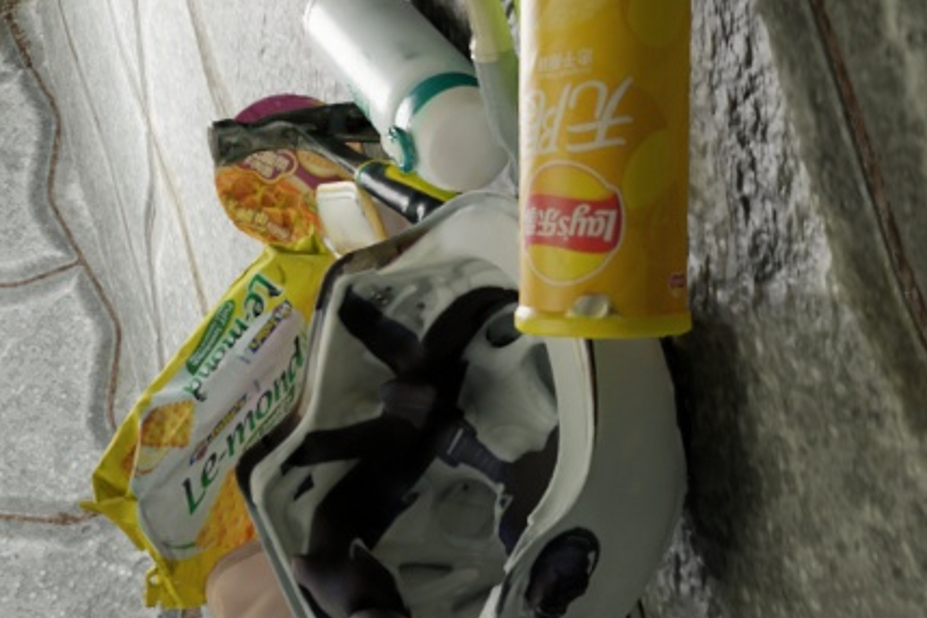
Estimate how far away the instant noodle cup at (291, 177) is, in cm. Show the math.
Edges: (213, 155), (372, 155)
Real size ~ 11.9 cm
Apparent size = 372 - 213 = 159 px
Focal length ~ 1980 px
Depth = focal length * real size / apparent size = 1980 * 11.9 / 159 = 148.2 cm
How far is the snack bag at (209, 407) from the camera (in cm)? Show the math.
Edges: (267, 251), (158, 609)
Real size ~ 25.0 cm
Apparent size = sqrt((267 - 158)**2 + (609 - 251)**2) = 374 px
Depth = focal length * real size / apparent size = 1980 * 25.0 / 374 = 132.4 cm
